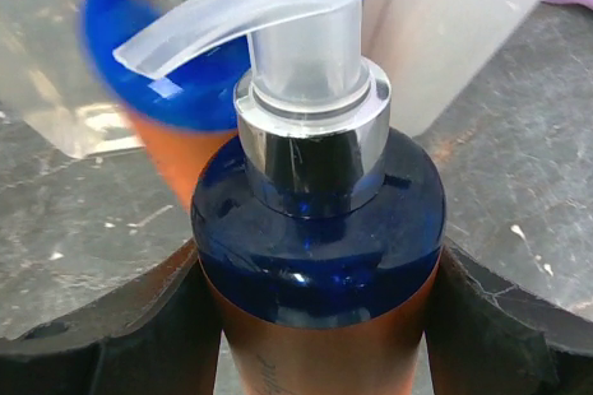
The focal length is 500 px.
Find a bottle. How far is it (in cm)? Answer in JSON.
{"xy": [320, 204], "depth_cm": 9.4}
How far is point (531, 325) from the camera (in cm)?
7.7
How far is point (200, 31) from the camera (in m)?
0.079
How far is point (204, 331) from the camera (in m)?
0.113
